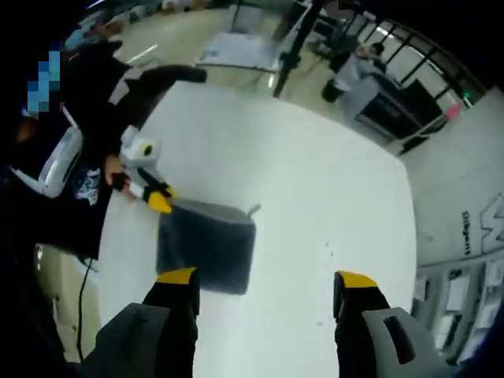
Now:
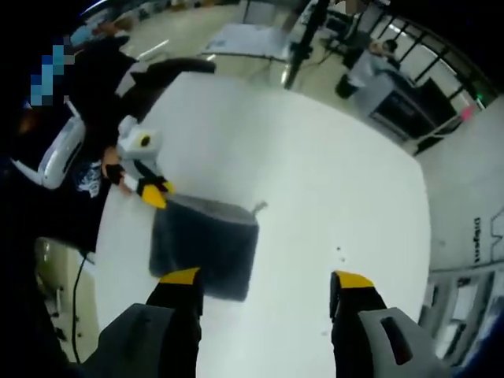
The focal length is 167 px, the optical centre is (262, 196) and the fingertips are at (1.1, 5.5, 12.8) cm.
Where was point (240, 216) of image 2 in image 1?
[237, 217]
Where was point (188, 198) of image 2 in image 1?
[190, 202]
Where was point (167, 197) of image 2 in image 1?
[171, 202]
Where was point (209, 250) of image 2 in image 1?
[211, 248]
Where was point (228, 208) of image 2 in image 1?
[226, 210]
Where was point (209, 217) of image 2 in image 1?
[210, 219]
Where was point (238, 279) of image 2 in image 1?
[238, 276]
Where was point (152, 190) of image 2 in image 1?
[157, 197]
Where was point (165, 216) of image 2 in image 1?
[171, 219]
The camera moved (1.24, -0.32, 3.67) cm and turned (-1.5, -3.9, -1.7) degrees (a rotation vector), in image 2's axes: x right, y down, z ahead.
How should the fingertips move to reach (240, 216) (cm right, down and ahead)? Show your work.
Match in image 1: (237, 217)
Lens distortion: small
With the camera's turn undone = (237, 217) rotated by (1.5, 3.9, 1.7) degrees = (248, 212)
Parallax in x = 248 − 240 = 8 px, too small to triangulate
Depth ≈ 28.2 cm
Right of the camera = (x − centre x) × depth ÷ focal length = (240 − 262) × 28.2 ÷ 167 = -3.7 cm
Down from the camera = (y − centre y) × depth ÷ focal length = (216 − 196) × 28.2 ÷ 167 = 3.4 cm
From the fingertips = (right, down, depth) − fingertips = (-3.7, 3.4, 28.2) − (1.1, 5.5, 12.8) = (-4.8, -2.1, 15.4) cm
Between the fingers? no
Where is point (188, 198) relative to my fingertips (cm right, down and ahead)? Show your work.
Match in image 1: (190, 202)
Lens distortion: small
With the camera's turn undone = (190, 202) rotated by (1.5, 3.9, 1.7) degrees = (203, 196)
Parallax in x = 203 − 188 = 15 px
Pixels from centre = 203 − 262 = -59 px
Depth = (focal length × move right − pixels from centre × move ahead) ÷ parallax = (167 × 1.24 − (-59) × 3.67) ÷ 15 = (207.08 − (-216.53)) ÷ 15 = 423.61 ÷ 15 = 28.2 cm
Right of the camera ≈ -13.4 cm
Down from the camera ≈ 0.4 cm
From the fingertips = (right, down, depth) − fingertips = (-13.4, 0.4, 28.2) − (1.1, 5.5, 12.8) = (-14.5, -5.1, 15.4) cm
Between the fingers? no
